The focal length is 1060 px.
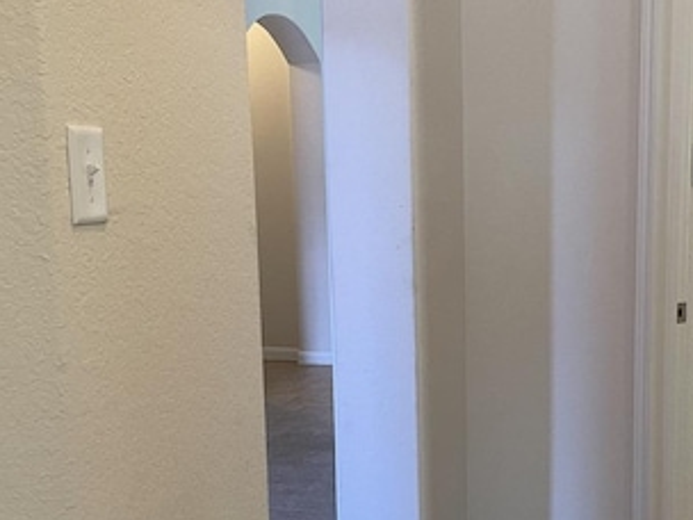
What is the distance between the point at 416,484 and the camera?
8.46ft

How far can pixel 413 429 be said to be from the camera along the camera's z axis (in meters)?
2.57

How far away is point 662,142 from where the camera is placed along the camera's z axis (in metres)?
2.63

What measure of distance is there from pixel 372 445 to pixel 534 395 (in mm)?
551

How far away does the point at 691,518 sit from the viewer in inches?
118

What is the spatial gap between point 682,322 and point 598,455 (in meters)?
0.43

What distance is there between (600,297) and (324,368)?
15.0 ft

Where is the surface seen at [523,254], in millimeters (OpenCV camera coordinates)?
(486, -16, 2890)

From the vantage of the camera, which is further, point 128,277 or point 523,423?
point 523,423

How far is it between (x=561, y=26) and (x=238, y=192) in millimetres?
1439

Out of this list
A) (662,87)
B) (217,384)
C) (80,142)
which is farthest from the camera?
(662,87)

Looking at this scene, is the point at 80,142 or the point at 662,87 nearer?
the point at 80,142

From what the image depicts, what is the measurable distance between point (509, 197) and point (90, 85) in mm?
1760

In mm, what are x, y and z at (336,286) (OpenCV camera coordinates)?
(-23, 67, 2643)

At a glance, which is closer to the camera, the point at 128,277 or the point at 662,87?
the point at 128,277

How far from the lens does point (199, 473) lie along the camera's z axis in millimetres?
1557

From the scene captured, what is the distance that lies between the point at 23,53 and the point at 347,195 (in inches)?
56.9

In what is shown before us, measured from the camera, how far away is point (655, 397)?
2706mm

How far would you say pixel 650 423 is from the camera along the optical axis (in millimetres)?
2713

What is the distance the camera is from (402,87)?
8.28 feet

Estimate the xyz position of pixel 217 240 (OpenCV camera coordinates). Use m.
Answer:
(-0.19, -0.03, 1.61)

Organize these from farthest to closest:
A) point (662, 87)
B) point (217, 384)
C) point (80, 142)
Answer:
point (662, 87) → point (217, 384) → point (80, 142)

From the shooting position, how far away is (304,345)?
7487 millimetres
